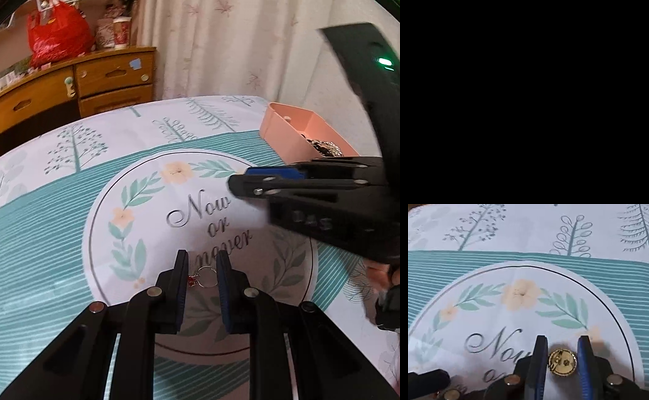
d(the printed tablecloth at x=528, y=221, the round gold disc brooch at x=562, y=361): 0.166 meters
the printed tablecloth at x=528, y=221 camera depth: 0.221 meters
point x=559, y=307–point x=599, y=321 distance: 0.032 meters
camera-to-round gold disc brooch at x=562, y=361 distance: 0.121 meters
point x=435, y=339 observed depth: 0.160 meters
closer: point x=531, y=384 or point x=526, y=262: point x=531, y=384
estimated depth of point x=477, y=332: 0.154 meters
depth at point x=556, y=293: 0.158 meters
